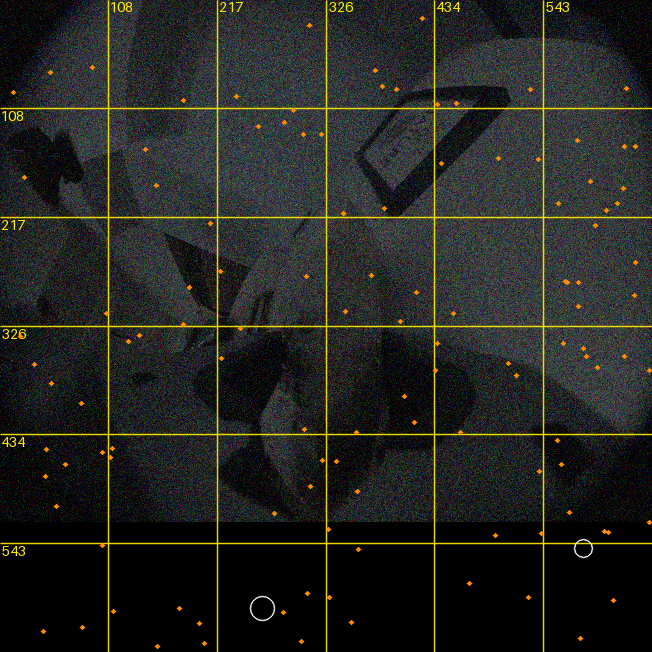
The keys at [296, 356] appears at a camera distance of 7.8 cm.
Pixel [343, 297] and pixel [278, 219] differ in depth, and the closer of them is pixel [343, 297].
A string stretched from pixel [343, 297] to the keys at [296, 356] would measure 4.2 cm.
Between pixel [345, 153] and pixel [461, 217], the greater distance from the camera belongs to pixel [345, 153].
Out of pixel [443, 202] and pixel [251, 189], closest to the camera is pixel [443, 202].
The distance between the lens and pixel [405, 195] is 12.3 cm.
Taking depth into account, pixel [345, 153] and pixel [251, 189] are 26.7 cm apart.
